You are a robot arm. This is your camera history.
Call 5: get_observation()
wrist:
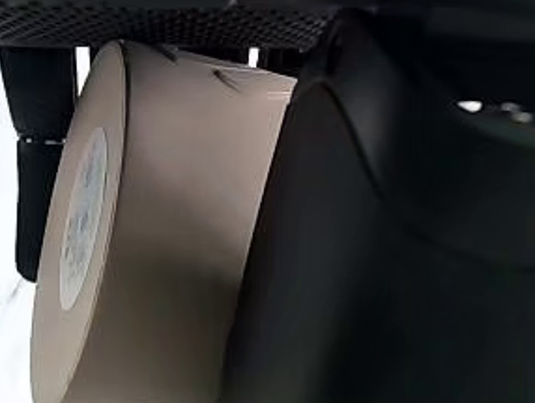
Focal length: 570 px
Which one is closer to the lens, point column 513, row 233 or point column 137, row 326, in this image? For point column 513, row 233 versus point column 137, row 326, closer to the camera is point column 513, row 233.
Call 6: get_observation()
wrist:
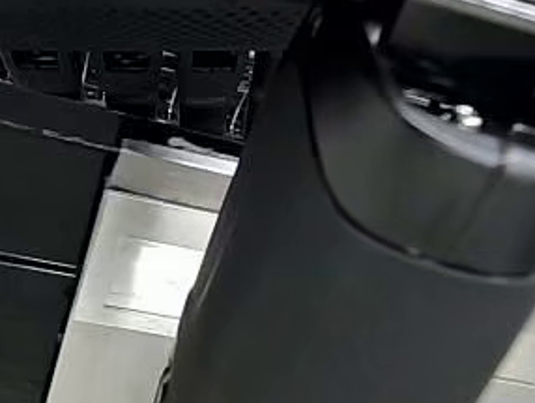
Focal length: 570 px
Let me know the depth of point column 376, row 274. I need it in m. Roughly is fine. The camera depth at point column 376, row 274 is 0.07 metres.
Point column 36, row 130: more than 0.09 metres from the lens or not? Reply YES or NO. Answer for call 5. YES
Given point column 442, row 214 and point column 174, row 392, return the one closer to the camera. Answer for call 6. Between point column 174, row 392 and point column 442, row 214, the nearer to the camera turns out to be point column 442, row 214.
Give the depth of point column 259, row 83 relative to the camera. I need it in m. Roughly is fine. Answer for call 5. The camera is separated from point column 259, row 83 by 0.09 metres.
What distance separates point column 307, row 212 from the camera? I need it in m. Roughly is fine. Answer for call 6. The range from the camera to point column 307, row 212 is 0.07 metres.
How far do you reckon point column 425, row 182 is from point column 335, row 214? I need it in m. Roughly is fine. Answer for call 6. The straight-line distance between point column 425, row 182 and point column 335, row 214 is 0.01 metres.
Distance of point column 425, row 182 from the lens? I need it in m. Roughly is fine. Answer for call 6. The camera is separated from point column 425, row 182 by 0.07 metres.
